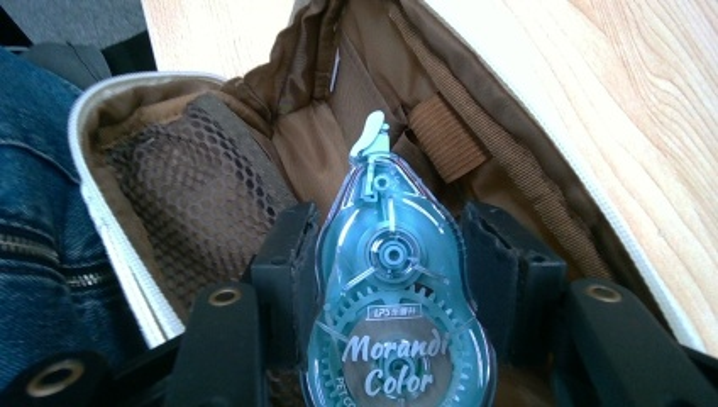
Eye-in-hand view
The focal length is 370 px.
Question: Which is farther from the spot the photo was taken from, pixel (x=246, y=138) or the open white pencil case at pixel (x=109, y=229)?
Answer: Pixel (x=246, y=138)

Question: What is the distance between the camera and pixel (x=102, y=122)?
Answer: 119 mm

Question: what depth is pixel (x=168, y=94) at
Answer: 138 mm

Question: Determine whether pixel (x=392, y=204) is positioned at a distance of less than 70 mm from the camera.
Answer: Nope

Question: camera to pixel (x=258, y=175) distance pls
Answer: 132 mm

